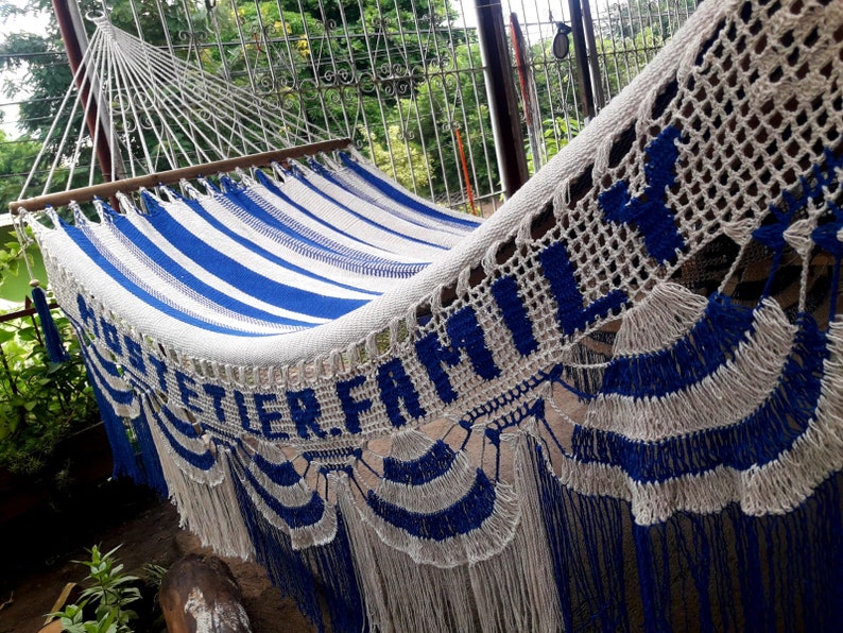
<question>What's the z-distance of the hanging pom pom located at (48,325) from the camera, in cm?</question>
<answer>256.7</answer>
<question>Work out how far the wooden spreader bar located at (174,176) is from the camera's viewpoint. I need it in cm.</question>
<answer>268.3</answer>
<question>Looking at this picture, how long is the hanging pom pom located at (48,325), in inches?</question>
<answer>8.7</answer>
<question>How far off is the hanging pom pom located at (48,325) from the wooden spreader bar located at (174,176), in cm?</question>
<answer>50.8</answer>
